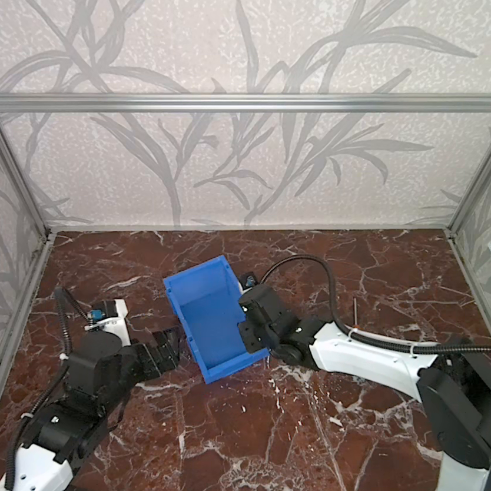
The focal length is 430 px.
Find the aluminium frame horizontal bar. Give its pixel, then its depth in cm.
(483, 103), 95.6 cm
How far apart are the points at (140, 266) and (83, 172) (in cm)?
28.6
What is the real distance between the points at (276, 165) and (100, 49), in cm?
48.9
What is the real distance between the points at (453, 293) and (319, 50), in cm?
67.4
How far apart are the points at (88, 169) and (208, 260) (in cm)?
41.0
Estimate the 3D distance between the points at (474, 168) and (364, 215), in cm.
29.8
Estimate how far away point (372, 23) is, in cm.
86.3
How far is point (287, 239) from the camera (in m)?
1.213
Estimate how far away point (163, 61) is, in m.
0.914
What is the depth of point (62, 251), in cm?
118.9
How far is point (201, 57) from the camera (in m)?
0.912
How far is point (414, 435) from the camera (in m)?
0.873
